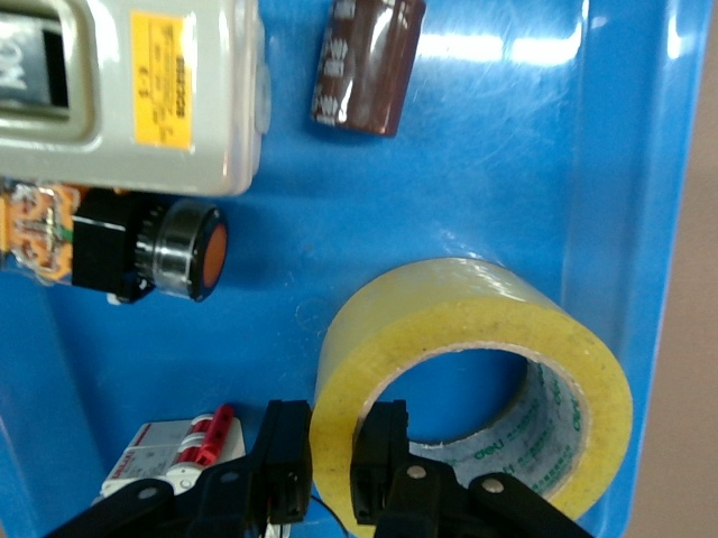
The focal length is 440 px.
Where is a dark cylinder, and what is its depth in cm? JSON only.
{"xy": [369, 64], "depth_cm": 13.2}
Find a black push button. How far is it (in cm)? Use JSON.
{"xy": [168, 247], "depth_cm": 14.2}
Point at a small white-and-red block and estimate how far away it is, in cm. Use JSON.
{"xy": [174, 454], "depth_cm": 17.5}
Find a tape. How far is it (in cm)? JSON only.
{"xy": [471, 308], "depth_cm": 12.6}
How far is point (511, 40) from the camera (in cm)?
15.4
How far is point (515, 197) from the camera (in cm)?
17.2
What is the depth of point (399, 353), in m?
0.13
